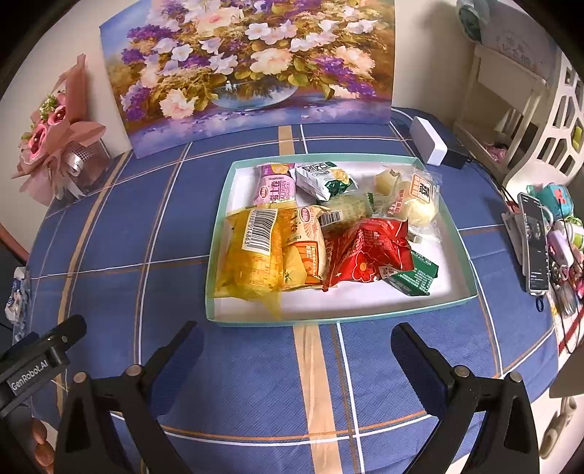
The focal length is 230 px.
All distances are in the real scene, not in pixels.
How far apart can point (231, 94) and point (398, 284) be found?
429 mm

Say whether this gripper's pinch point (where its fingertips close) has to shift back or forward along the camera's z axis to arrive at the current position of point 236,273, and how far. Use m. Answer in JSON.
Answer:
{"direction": "forward", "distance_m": 0.048}

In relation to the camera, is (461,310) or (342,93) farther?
(342,93)

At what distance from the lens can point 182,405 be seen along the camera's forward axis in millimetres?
178

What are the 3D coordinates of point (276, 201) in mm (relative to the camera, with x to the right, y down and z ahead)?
(-22, -63, 252)

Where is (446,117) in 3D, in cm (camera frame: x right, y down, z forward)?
(43.7, -40.2, 44.3)

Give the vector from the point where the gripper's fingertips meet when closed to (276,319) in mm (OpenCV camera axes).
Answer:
(-20, 27, 90)

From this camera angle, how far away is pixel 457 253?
0.226 m

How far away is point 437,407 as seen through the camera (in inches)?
2.17

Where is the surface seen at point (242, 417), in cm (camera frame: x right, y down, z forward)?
(-5.2, 15.8, 17.4)

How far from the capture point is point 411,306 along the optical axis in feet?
0.709

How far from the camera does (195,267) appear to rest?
0.842 feet

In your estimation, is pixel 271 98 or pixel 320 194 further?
pixel 271 98

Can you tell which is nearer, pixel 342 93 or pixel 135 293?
pixel 135 293

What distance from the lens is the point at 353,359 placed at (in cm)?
19.8

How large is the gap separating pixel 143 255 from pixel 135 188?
18.6 centimetres

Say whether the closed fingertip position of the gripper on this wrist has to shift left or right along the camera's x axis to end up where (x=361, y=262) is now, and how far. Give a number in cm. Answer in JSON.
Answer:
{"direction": "right", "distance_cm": 5.5}

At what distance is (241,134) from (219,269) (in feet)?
1.011

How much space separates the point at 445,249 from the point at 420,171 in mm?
107

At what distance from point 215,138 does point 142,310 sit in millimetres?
360

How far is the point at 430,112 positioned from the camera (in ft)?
1.459

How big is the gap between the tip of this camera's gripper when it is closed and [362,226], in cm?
9.5

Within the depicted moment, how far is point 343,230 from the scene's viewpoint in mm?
231

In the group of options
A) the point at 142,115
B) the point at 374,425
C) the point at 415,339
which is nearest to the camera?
the point at 415,339

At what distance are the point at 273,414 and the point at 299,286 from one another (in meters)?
0.129

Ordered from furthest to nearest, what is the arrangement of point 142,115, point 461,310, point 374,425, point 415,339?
point 142,115 > point 461,310 > point 374,425 > point 415,339

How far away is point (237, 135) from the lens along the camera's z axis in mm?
393
